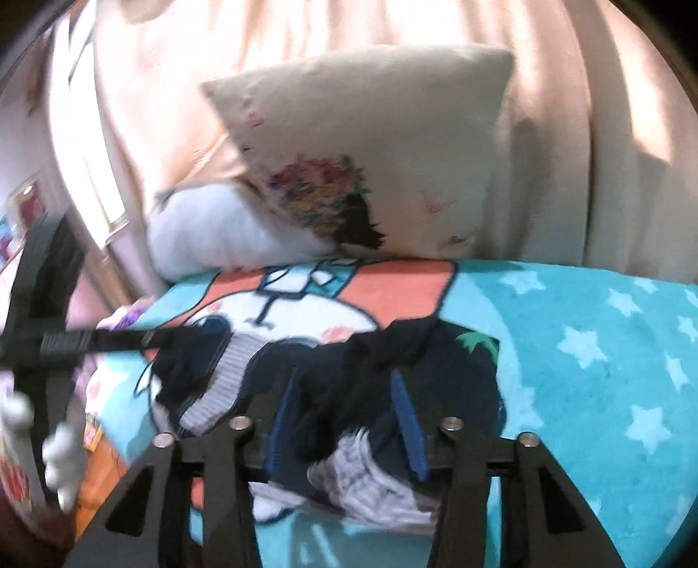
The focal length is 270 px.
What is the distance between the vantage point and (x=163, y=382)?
0.226m

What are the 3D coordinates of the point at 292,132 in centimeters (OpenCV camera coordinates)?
(-5.6, -18.0, 24.6)

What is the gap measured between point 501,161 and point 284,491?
38.2 centimetres

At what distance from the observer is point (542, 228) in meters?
0.278

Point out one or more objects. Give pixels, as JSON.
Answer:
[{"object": "pants", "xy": [362, 384]}, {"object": "cream curtain", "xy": [567, 132]}]

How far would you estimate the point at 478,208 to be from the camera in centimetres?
28.5

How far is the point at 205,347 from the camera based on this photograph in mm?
251

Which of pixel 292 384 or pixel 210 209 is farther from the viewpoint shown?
pixel 210 209

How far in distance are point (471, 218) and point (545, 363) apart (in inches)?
7.65

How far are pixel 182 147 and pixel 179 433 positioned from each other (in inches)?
19.49

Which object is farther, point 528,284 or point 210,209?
point 210,209

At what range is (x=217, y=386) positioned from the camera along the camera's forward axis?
0.229m

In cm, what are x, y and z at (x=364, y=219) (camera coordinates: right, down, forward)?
(2.3, -9.5, 30.9)

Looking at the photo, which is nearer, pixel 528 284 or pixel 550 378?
pixel 550 378

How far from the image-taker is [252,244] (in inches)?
15.64

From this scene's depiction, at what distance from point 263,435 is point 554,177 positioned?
36.9 cm

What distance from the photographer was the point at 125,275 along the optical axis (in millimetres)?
1085

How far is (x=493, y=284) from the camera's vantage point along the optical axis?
0.279 m
